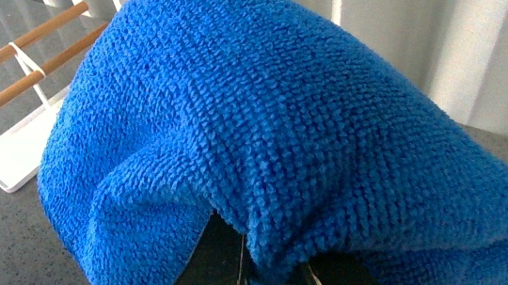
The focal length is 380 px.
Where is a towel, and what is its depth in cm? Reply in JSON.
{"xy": [274, 138], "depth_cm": 6.9}
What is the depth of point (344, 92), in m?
0.075
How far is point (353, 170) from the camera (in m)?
0.070
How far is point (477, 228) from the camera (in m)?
0.074
